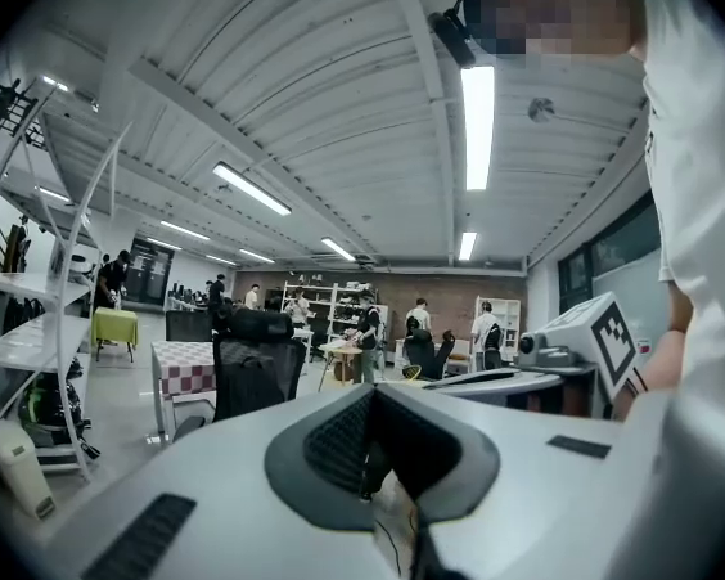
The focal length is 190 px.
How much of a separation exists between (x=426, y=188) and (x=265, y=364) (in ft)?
8.47

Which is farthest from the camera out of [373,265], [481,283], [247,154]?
[373,265]

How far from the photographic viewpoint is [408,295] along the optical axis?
472.4cm

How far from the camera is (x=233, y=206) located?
3245 mm

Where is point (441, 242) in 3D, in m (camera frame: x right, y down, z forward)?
(1.630, -0.988, 3.780)

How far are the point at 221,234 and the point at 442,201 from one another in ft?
18.45

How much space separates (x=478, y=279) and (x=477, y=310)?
28.90 inches

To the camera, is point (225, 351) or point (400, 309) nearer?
point (225, 351)

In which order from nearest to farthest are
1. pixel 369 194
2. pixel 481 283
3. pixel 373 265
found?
pixel 369 194
pixel 481 283
pixel 373 265

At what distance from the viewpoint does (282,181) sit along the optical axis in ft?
7.24

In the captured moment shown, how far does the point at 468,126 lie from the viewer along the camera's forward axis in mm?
1001

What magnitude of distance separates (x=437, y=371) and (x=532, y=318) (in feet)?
9.26

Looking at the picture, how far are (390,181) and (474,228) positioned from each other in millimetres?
1767

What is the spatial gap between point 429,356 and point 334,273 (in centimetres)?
372.1

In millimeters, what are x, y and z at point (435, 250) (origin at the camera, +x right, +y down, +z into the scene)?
(1670, -922, 4261)

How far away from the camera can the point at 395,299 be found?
4821 millimetres

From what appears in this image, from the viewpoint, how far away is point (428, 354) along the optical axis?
2.25 metres

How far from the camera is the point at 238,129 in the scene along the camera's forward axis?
4.981 ft

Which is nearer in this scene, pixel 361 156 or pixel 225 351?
pixel 225 351

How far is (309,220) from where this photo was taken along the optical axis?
3.67m

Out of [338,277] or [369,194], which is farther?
[338,277]

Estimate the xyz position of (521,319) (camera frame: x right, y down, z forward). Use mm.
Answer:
(3633, 682, 3678)

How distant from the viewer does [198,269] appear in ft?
16.26
